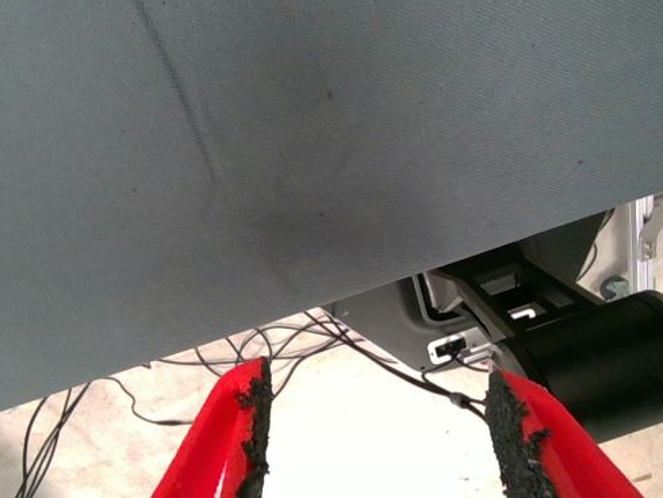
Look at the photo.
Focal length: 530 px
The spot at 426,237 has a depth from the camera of 21.7cm.
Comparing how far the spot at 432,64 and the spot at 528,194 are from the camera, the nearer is the spot at 432,64.
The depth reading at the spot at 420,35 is 17.9cm.
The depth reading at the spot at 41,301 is 20.4cm.
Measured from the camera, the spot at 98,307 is 21.0cm away.
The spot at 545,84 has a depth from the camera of 19.4cm.
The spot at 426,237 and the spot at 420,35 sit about 7.8cm from each other.
